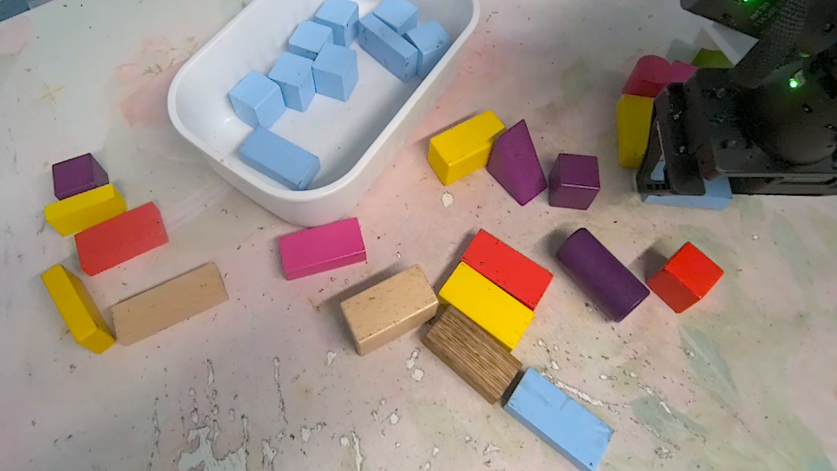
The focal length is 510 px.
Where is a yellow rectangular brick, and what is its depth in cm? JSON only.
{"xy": [468, 290], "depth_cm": 34.8}
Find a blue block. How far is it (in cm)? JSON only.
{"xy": [575, 432], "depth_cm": 30.8}
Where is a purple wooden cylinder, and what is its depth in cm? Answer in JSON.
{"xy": [609, 284], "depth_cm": 33.8}
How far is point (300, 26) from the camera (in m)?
0.44
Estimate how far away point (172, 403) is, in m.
0.33
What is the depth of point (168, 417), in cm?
32.8
